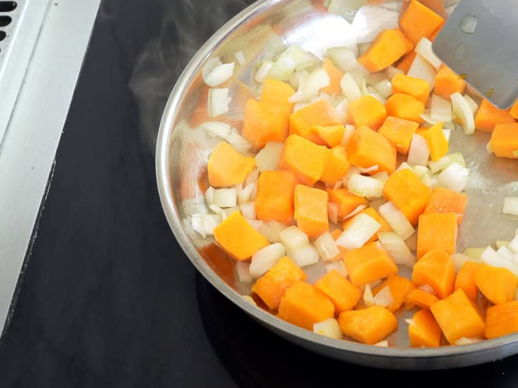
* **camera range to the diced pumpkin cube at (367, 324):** 52 cm.
